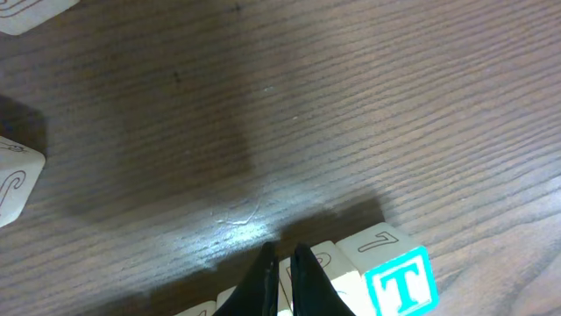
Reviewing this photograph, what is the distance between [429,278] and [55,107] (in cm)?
16.4

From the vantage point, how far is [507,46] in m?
0.148

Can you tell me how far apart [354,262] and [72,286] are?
118 mm

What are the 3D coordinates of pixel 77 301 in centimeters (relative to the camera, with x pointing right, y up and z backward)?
(-8.6, -6.0, -11.9)

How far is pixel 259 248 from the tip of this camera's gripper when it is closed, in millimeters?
40

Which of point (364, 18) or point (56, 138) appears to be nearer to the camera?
point (56, 138)

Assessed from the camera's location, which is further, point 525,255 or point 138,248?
point 525,255

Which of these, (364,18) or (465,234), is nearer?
(364,18)

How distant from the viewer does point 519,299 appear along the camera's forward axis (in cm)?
17.1

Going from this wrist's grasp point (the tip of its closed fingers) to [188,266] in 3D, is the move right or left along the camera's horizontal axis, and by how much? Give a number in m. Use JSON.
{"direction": "left", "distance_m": 0.041}

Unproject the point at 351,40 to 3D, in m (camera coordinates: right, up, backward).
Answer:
(0.032, 0.054, -0.130)

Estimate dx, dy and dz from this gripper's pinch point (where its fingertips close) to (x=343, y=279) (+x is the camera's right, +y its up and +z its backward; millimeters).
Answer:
(24, -13, -14)

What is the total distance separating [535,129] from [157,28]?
0.659 feet

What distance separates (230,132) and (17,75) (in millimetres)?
80

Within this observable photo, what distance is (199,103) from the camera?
120 millimetres

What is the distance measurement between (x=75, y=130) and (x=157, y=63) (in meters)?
0.041

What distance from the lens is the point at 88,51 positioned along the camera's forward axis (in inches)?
4.28

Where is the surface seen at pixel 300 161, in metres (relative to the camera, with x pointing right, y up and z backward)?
(0.008, -0.001, -0.132)

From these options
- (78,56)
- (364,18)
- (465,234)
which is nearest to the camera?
(78,56)

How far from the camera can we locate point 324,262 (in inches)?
4.77

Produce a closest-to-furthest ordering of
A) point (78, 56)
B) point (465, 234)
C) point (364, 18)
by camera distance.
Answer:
point (78, 56) → point (364, 18) → point (465, 234)

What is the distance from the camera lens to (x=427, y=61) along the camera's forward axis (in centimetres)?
14.0

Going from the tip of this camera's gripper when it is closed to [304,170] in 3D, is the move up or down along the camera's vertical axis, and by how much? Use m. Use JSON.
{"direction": "up", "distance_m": 0.028}

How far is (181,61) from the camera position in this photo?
116 millimetres

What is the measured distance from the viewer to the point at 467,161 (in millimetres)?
151

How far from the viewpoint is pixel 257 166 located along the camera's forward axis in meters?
0.128

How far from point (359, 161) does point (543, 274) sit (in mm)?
145
